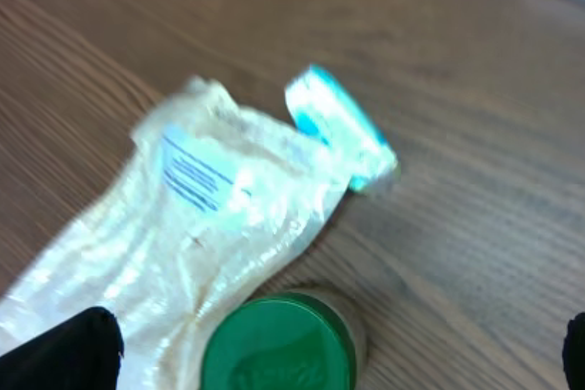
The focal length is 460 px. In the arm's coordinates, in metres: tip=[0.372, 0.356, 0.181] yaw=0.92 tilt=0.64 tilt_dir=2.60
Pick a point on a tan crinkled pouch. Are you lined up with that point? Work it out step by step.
Tan crinkled pouch: pixel (214, 209)
Where the gripper would land, going straight down: (378, 288)
Gap right in the image: about -0.088 m
Gap up in the image: about 0.043 m
Image right, in the arm's axes = (cos(yaw), sin(yaw)) = (cos(0.92), sin(0.92)) = (0.606, 0.796)
Image up, in the arm's axes = (-sin(yaw), cos(yaw)) = (-0.796, 0.606)
Move = gap right * image right + gap up * image up = -0.088 * (0.606, 0.796) + 0.043 * (-0.796, 0.606) = (-0.088, -0.044) m
Target = tip + move = (0.372, 0.356) + (-0.088, -0.044) = (0.284, 0.312) m
Length of the move = sqrt((-0.088)^2 + (-0.044)^2) = 0.098 m
Lined up (within 0.02 m)? 0.098 >= 0.02, so no
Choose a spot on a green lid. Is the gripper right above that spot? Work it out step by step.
Green lid: pixel (277, 376)
Where the gripper would land, going straight down: (378, 288)
Gap right in the image: about -0.039 m
Gap up in the image: about -0.032 m
Image right, in the arm's axes = (cos(yaw), sin(yaw)) = (cos(0.92), sin(0.92)) = (0.606, 0.796)
Image up, in the arm's axes = (-sin(yaw), cos(yaw)) = (-0.796, 0.606)
Move = gap right * image right + gap up * image up = -0.039 * (0.606, 0.796) + (-0.032) * (-0.796, 0.606) = (0.002, -0.050) m
Target = tip + move = (0.372, 0.356) + (0.002, -0.050) = (0.374, 0.306) m
Length of the move = sqrt(0.002^2 + (-0.050)^2) = 0.050 m
Lined up (within 0.02 m)? 0.050 >= 0.02, so no
